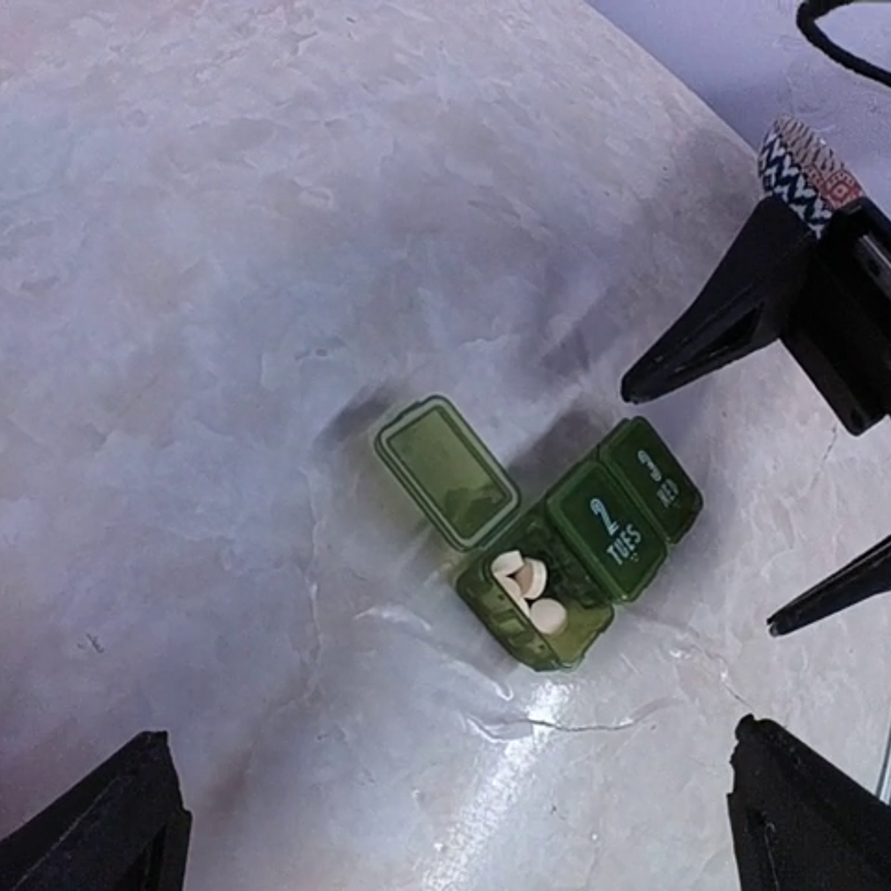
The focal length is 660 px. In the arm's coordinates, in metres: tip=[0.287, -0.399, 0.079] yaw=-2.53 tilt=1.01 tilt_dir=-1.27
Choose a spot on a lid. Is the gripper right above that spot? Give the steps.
Lid: at (468, 496)
Going straight down, the gripper lands at: (333, 766)
Offset right in the image: about 0.030 m
Offset up in the image: about 0.073 m
Image right, in the arm's axes = (cos(yaw), sin(yaw)) = (cos(-2.53), sin(-2.53)) = (-0.819, -0.574)
Image up, in the arm's axes = (-sin(yaw), cos(yaw)) = (0.574, -0.819)
Move = offset right * image right + offset up * image up = 0.030 * (-0.819, -0.574) + 0.073 * (0.574, -0.819) = (0.017, -0.077) m
Goal = tip + move = (0.287, -0.399) + (0.017, -0.077) = (0.304, -0.476) m
Length of the move = sqrt(0.017^2 + (-0.077)^2) = 0.079 m
Lined up (within 0.02 m)? 0.079 >= 0.02, so no
